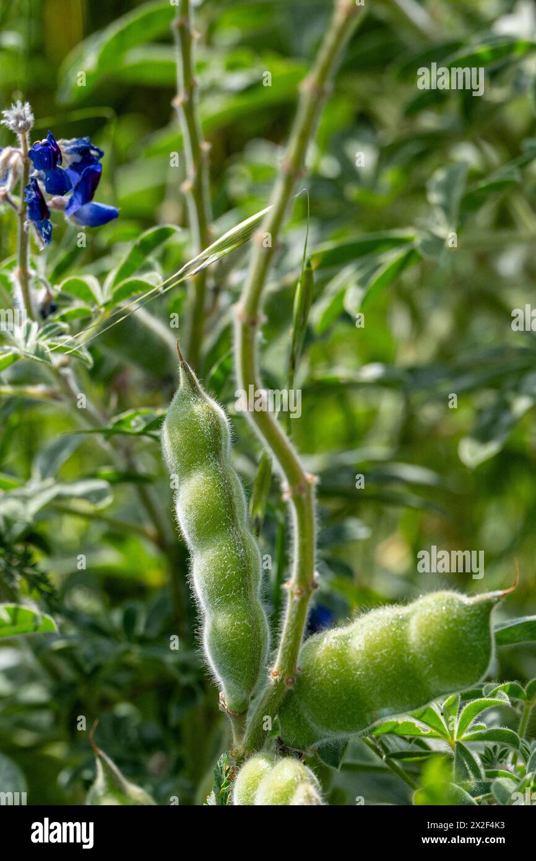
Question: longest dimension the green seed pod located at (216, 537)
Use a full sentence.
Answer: The actual length of the green seed pod located at (216, 537) is close to 8.0 centimeters.

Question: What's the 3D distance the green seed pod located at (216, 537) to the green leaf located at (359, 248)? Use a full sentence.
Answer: The green leaf located at (359, 248) lies at a distance from the green seed pod located at (216, 537) of about 15.5 centimeters.

